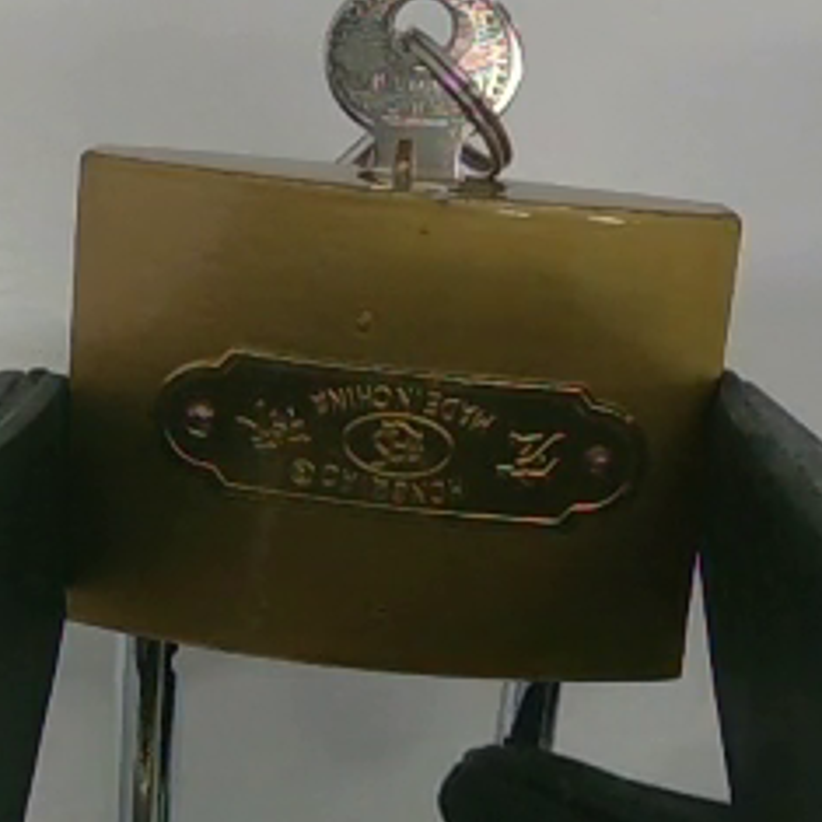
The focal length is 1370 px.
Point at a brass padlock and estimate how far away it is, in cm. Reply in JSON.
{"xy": [397, 390], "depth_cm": 13.5}
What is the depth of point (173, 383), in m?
0.137
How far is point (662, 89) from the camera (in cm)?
31.5
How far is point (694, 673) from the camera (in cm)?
29.8
